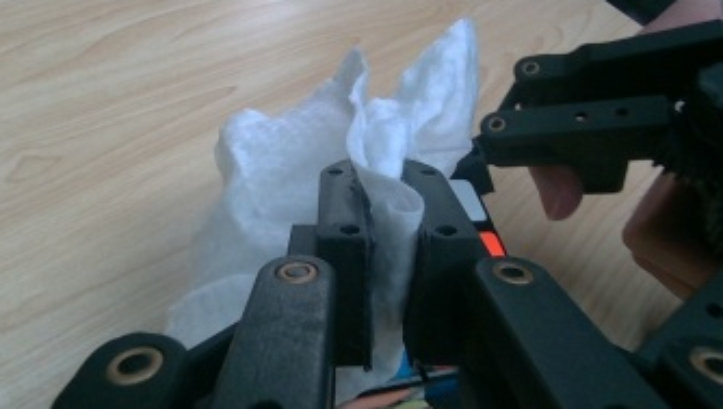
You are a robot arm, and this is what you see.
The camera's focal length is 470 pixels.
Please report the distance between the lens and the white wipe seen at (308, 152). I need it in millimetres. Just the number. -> 114
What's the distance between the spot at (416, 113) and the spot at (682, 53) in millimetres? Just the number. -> 84
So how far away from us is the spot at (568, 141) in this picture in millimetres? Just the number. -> 142
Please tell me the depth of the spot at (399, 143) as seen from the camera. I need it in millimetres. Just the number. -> 97
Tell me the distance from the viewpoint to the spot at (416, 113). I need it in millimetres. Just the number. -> 106
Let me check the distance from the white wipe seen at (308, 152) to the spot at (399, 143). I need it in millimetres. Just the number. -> 27
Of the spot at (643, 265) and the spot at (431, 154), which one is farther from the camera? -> spot at (643, 265)
